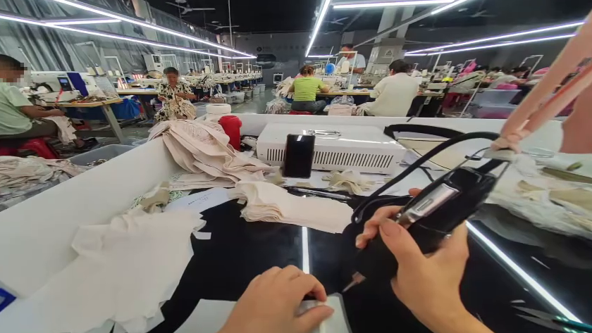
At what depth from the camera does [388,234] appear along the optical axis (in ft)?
0.668

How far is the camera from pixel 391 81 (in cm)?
266.3

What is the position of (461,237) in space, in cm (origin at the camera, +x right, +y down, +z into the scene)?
(14.0, 8.2, 22.2)

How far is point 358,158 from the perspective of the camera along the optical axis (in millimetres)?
665

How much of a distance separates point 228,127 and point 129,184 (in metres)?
0.369

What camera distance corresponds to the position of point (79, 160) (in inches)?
51.51

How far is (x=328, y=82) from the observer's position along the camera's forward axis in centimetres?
314.7

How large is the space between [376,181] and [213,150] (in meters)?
0.426

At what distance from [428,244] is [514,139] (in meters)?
0.128

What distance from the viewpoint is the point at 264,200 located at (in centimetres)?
39.4

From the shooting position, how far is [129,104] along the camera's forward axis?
218.7 cm

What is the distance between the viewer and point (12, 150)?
62.90 inches

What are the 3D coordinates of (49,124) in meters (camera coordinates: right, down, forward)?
(-2.181, -0.504, 1.546)

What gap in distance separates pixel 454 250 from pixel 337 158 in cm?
46.0

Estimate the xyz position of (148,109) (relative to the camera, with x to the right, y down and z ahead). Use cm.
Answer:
(-254.1, -133.0, 337.4)

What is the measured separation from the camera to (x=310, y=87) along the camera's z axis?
9.459ft

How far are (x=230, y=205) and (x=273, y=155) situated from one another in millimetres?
254
